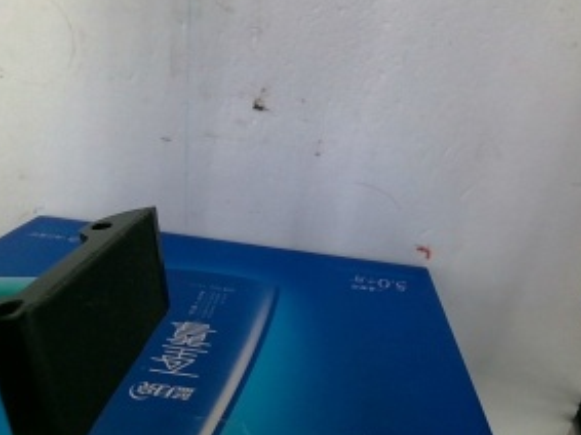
distance from camera to point (358,429) in cm?
Answer: ~15.6 cm.
How far from the camera would you say the box at pixel (313,368) is in cm?
Answer: ~18.4 cm.
Find out if point (222,429) is farther than 35 cm from the camera
Answer: No.
